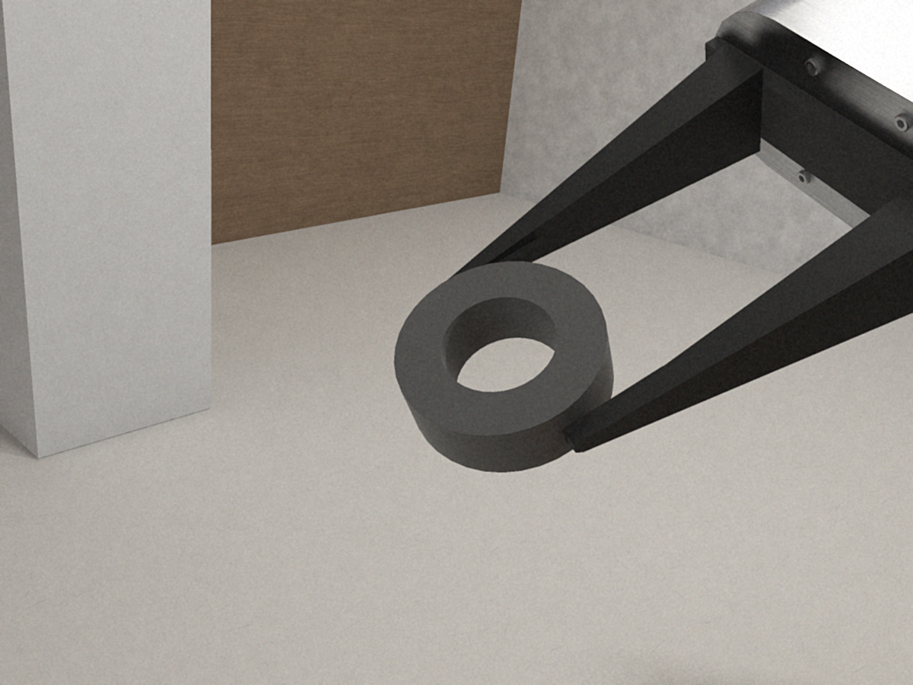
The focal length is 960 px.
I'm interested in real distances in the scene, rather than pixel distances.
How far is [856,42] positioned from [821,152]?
0.108 ft

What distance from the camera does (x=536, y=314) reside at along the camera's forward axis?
269 mm

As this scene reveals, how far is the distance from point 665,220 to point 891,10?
11.491ft

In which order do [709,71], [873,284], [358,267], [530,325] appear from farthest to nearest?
1. [358,267]
2. [709,71]
3. [530,325]
4. [873,284]

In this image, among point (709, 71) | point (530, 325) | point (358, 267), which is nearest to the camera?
point (530, 325)

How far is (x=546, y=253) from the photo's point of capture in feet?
0.969

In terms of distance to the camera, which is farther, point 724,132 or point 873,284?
point 724,132

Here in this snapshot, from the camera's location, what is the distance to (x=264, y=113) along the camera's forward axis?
3103 mm

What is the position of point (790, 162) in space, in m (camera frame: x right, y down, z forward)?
(0.110, -0.059, 0.316)

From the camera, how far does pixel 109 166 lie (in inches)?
67.30

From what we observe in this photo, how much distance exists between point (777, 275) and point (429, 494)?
6.797 feet

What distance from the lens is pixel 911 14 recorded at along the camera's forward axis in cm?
27.2

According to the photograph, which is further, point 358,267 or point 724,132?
point 358,267

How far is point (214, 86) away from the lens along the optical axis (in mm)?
2928

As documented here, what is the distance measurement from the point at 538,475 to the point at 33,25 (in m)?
1.214

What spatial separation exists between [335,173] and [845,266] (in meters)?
3.275

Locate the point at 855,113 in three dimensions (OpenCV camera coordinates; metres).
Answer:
(0.114, -0.066, 0.274)

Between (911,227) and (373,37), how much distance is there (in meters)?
3.303

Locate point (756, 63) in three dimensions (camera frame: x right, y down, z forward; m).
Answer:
(0.094, -0.088, 0.301)

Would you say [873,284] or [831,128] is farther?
[831,128]

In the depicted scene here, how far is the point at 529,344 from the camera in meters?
2.582

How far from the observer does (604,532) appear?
1.762 metres

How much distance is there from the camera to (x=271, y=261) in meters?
3.018
